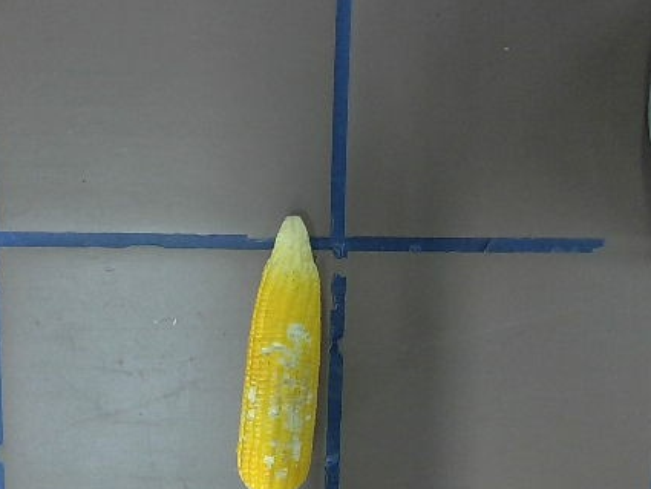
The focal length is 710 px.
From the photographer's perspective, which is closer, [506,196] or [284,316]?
[284,316]

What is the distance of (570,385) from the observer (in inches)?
20.40

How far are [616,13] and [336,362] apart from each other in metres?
0.30

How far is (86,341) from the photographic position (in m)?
0.48

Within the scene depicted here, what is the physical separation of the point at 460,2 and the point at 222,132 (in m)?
0.18

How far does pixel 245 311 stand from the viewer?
490 millimetres

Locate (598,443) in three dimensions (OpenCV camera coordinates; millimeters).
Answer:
(197, 144, 525)

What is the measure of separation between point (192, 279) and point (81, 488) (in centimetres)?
17.1

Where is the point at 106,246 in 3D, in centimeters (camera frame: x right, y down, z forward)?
(-14.9, 0.1, 47.5)

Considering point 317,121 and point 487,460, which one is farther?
point 487,460

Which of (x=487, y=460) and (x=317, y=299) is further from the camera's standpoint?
(x=487, y=460)

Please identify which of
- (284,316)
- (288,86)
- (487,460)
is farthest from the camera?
(487,460)

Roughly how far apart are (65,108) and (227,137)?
109 mm

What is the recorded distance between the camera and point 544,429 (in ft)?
1.71

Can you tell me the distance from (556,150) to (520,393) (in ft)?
0.56

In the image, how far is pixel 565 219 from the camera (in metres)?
0.51

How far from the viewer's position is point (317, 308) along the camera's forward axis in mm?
462

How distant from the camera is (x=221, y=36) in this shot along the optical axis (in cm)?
47.0

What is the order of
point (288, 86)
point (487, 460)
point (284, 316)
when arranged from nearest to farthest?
point (284, 316) → point (288, 86) → point (487, 460)

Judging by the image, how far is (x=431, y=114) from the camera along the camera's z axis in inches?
19.27

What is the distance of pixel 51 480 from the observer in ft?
1.59

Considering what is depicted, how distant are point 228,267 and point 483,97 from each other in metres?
0.21

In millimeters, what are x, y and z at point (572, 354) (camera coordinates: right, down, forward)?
(174, 79, 516)
